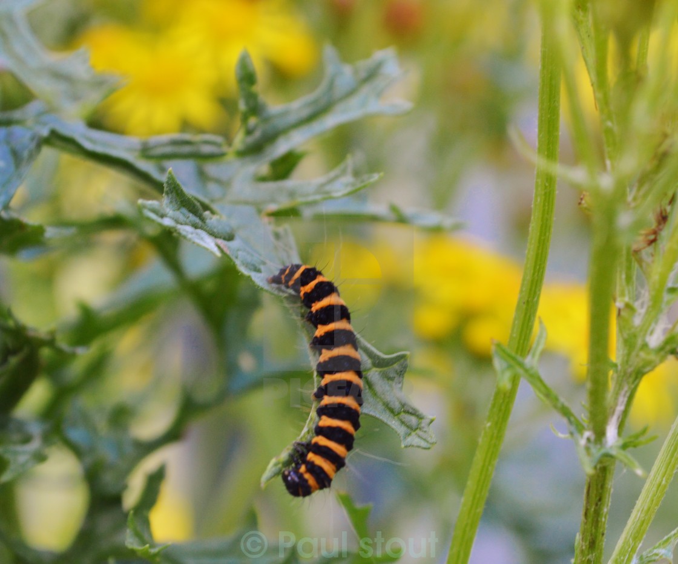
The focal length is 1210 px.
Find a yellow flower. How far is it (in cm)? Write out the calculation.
Location: (154, 81)
Opposite edges: (83, 37), (220, 119)
Span in pixels = sqrt((220 - 83)^2 + (119 - 37)^2) = 160 px
Real span: about 1.9 cm
Depth = focal length * real span / span in pixels = 1210 * 1.9 / 160 = 14.4 cm
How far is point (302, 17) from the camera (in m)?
0.159
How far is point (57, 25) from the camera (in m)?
0.142
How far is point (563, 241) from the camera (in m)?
0.181
